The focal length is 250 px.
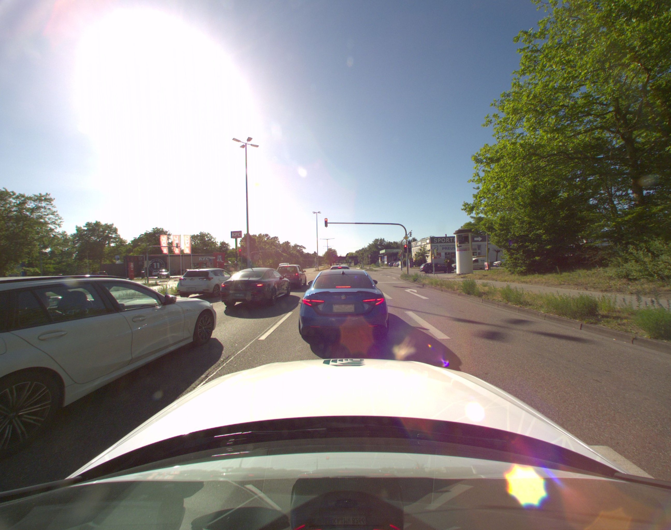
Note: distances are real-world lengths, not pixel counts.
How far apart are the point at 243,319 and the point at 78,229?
105 meters

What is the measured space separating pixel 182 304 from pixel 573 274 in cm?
1591

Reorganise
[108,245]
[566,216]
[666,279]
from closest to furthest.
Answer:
1. [666,279]
2. [566,216]
3. [108,245]

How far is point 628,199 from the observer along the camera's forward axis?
37.9ft

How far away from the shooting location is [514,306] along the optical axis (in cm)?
805

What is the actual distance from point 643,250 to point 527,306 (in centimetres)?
630

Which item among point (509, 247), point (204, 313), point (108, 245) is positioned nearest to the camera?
point (204, 313)

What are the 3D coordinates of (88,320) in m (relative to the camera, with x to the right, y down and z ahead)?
(-2.78, 0.62, 2.77)

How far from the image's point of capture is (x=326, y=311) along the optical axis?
471 centimetres

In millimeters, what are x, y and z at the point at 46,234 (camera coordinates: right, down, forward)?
(-25577, -2467, 21909)

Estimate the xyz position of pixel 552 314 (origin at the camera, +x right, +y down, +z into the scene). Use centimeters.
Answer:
(565, 133, 669)

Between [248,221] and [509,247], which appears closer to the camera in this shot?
[509,247]

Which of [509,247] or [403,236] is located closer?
[509,247]

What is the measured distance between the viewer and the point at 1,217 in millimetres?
18292

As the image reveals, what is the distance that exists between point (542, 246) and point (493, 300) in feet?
24.6

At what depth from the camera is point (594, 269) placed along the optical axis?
1164 centimetres

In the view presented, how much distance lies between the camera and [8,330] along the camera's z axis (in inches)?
84.0

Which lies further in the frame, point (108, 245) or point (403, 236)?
point (108, 245)

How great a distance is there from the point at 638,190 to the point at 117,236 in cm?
10690

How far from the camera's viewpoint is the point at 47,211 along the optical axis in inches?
859

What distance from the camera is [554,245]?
42.8ft

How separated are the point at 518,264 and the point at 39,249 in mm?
38044

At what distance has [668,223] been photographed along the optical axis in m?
8.68
